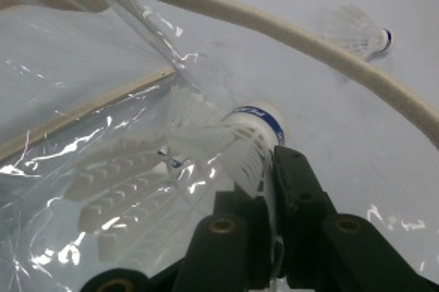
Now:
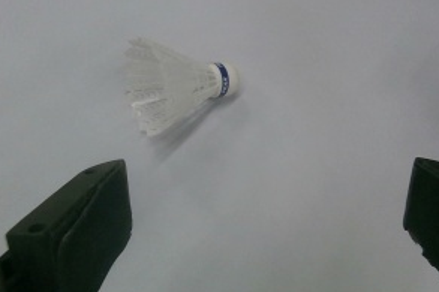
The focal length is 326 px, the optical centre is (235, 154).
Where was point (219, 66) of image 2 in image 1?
[387, 31]
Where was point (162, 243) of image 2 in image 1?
[340, 132]
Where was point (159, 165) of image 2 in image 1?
[339, 88]
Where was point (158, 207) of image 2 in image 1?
[338, 112]
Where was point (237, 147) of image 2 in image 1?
hidden
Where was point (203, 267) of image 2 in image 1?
[361, 151]
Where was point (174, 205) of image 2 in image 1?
[347, 113]
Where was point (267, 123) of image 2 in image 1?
[404, 75]
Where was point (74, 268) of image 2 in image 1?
on the gripper
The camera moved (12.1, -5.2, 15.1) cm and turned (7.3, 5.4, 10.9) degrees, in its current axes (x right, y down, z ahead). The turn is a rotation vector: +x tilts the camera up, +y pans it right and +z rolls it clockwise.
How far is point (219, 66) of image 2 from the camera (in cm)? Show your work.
Match in image 1: (387, 31)
Lens distortion: small
Without the rotation = (387, 31) rotated by (-7.3, -5.4, -10.9) degrees = (326, 58)
Parallax in x = 326 - 219 = 107 px
Pixels from centre = 326 - 235 = 91 px
Depth = (focal length * move right - pixels from centre * move ahead) / parallax = (326 * 12.1 - 91 * 15.1) / 107 = (3944.6 - 1374.1) / 107 = 2570.5 / 107 = 24.0 cm
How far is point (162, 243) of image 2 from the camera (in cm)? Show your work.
Match in image 1: (340, 132)
Lens distortion: small
Without the rotation = (340, 132) rotated by (-7.3, -5.4, -10.9) degrees = (305, 157)
Parallax in x = 305 - 162 = 143 px
Pixels from centre = 305 - 235 = 70 px
Depth = (focal length * move right - pixels from centre * move ahead) / parallax = (326 * 12.1 - 70 * 15.1) / 143 = (3944.6 - 1057) / 143 = 2887.6 / 143 = 20.2 cm
